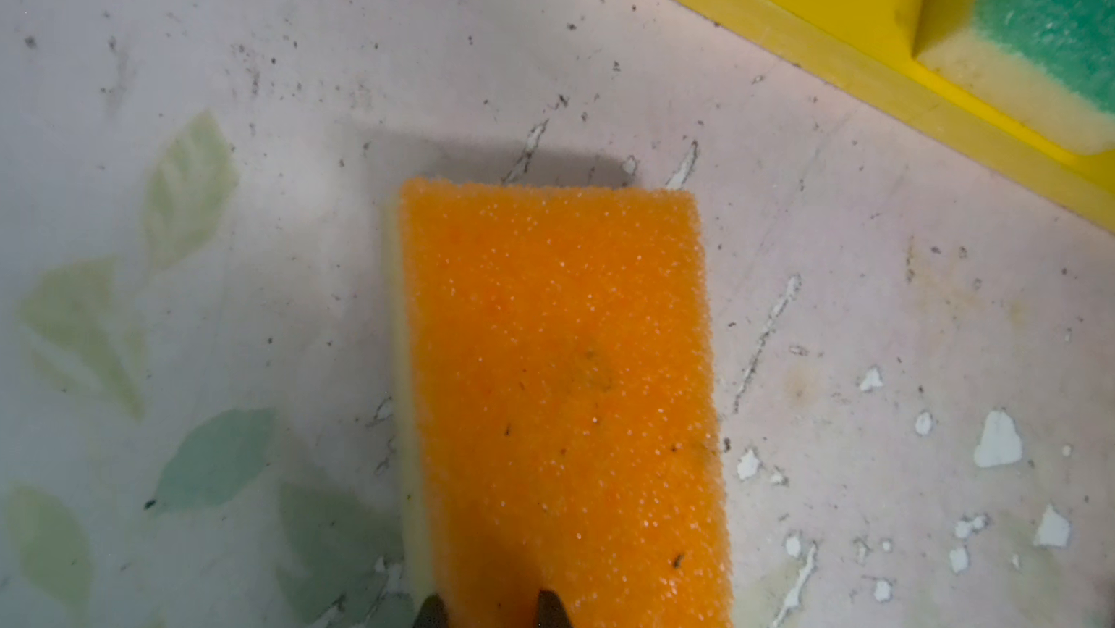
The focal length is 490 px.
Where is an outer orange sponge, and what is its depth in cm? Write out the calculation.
Location: (561, 426)
Endpoints: (421, 467), (716, 440)
Size in pixels = √((716 - 421)² + (467 - 440)²) = 296 px
Real size ≈ 6.1 cm
Distance from the camera = focal length · real size / size in pixels = 490 · 6.1 / 296 = 10.1 cm
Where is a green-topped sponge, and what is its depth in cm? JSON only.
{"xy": [1058, 16], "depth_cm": 12.1}
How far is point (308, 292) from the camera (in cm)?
11.0
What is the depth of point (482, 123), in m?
0.12
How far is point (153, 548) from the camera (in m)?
0.10
